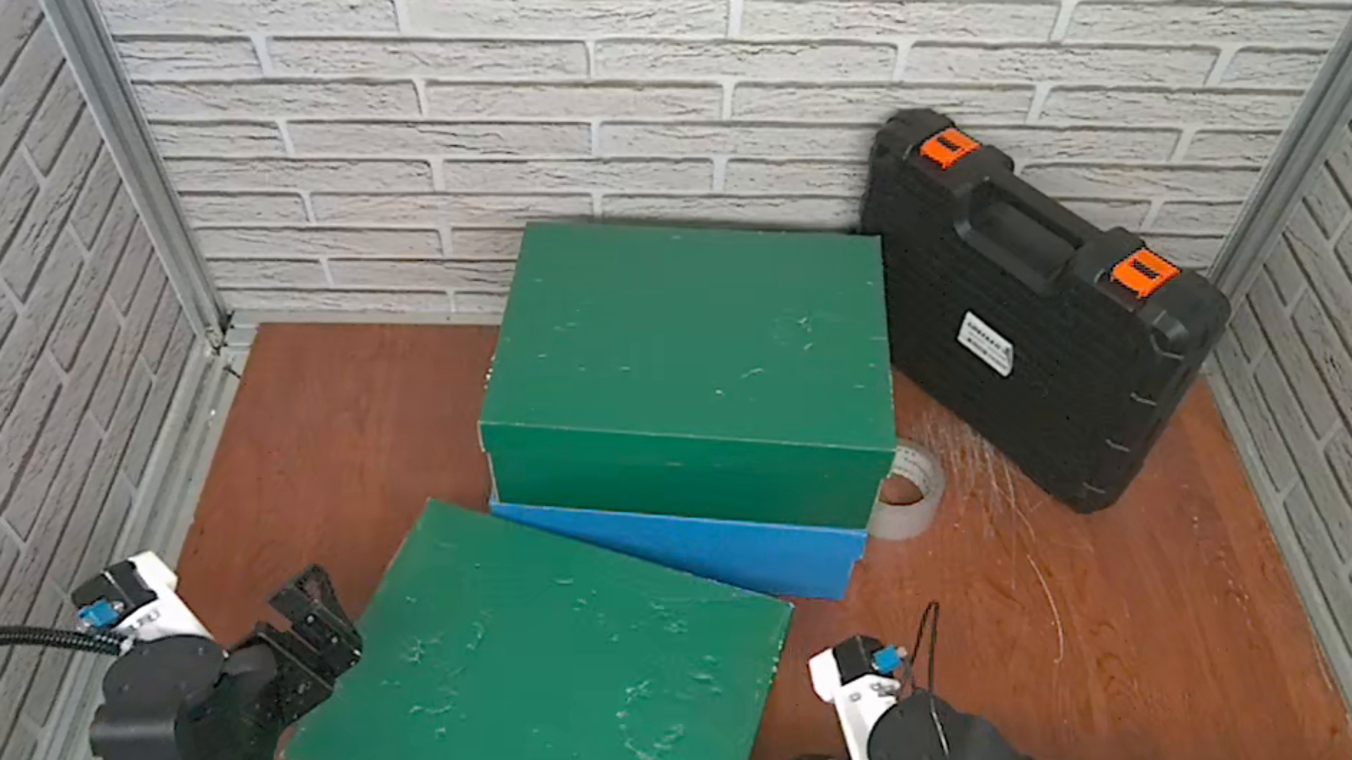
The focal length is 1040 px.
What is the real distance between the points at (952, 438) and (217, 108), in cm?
84.6
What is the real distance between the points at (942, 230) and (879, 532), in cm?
30.6
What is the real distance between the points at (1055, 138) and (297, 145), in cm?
80.1
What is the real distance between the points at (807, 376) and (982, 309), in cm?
25.5
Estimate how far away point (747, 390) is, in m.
0.857
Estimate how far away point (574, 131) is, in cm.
107.6
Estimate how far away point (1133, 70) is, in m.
1.026
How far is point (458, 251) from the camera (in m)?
1.203
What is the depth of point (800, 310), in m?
0.913
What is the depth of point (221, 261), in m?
1.213
